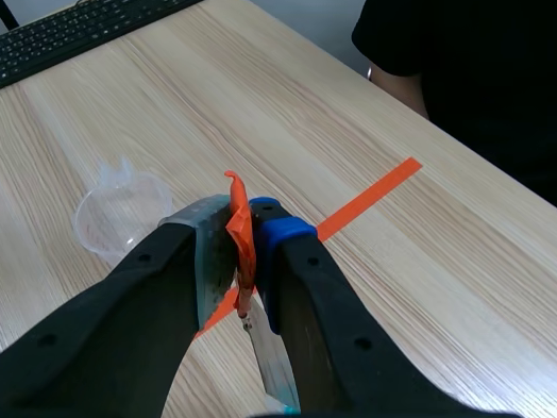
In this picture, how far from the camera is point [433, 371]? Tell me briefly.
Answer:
It's about 38.0 centimetres away.
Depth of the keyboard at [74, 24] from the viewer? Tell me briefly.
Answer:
It's about 70.6 centimetres away.
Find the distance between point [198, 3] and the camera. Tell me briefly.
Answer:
Roughly 73.8 centimetres from the viewpoint.
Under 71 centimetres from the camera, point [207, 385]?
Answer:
yes
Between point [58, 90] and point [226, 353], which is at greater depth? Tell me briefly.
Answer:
Point [58, 90] is the more distant one.
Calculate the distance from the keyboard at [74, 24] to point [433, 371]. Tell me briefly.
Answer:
They're about 75.2 centimetres apart.
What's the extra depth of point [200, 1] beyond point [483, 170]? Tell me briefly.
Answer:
About 24.4 centimetres.
